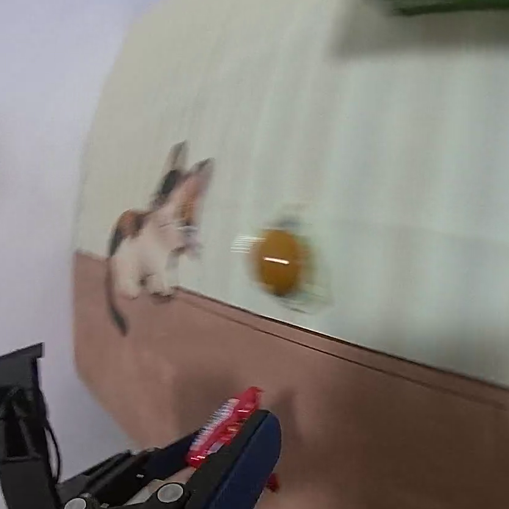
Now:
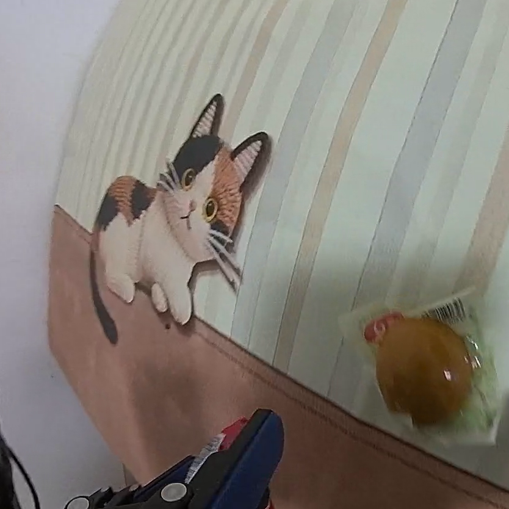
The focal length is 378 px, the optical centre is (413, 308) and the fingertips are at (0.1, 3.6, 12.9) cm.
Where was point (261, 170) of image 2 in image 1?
[208, 181]
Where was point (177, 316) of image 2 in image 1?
[165, 291]
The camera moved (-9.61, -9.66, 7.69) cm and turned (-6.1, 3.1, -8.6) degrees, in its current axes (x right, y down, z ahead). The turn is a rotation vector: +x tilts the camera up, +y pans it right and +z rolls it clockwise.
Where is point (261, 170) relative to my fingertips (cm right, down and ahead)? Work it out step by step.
Match in image 1: (208, 181)
Lens distortion: too large to triangulate
Estimated depth ≈ 19.3 cm
Right of the camera ≈ -8.7 cm
Down from the camera ≈ -7.9 cm
Offset = (right, down, depth) - fingertips = (-8.7, -7.9, 19.3) - (0.1, 3.6, 12.9) = (-8.8, -11.5, 6.4) cm
If I closed now, would that point be between the fingertips? no
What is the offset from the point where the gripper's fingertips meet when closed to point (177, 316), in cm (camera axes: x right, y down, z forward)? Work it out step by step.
Match in image 1: (165, 291)
Lens distortion: too large to triangulate
Estimated depth ≈ 23.6 cm
Right of the camera ≈ -17.1 cm
Down from the camera ≈ 0.6 cm
Offset = (right, down, depth) - fingertips = (-17.1, 0.6, 23.6) - (0.1, 3.6, 12.9) = (-17.2, -3.0, 10.7) cm
If I closed now, would that point be between the fingertips? no
